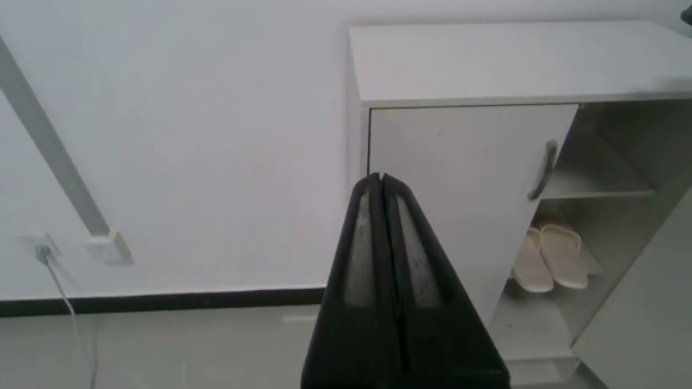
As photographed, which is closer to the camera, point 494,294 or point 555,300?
point 494,294

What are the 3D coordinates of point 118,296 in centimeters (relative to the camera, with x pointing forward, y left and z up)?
(117.5, 68.6, -30.9)

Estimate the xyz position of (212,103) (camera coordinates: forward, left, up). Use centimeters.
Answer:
(80.5, 27.3, 18.6)

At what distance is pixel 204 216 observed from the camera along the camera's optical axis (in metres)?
1.00

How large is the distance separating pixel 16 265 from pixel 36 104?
56.4 cm

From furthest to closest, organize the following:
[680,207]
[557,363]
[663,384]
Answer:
[557,363] > [663,384] > [680,207]

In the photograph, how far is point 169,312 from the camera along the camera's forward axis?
1.22 meters

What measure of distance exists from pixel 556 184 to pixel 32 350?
1.46 m

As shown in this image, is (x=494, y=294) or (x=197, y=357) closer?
(x=494, y=294)

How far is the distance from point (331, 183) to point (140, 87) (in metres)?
0.45

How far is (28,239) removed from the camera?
101.3 centimetres

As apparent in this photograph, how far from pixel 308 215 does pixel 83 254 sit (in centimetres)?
63.1

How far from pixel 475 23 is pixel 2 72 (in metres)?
0.88

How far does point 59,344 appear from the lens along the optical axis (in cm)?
115.0

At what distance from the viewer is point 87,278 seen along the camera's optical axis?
1.13m

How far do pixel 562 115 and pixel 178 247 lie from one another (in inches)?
37.71

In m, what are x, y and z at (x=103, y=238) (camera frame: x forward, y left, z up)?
(1.001, 0.622, -0.112)

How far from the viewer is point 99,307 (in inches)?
47.33

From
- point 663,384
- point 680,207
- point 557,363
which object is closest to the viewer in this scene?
point 680,207

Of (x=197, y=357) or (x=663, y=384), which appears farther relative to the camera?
(x=197, y=357)

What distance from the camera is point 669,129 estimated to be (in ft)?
2.26

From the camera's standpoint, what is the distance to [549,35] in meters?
0.67

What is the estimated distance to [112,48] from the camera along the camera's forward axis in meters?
0.73
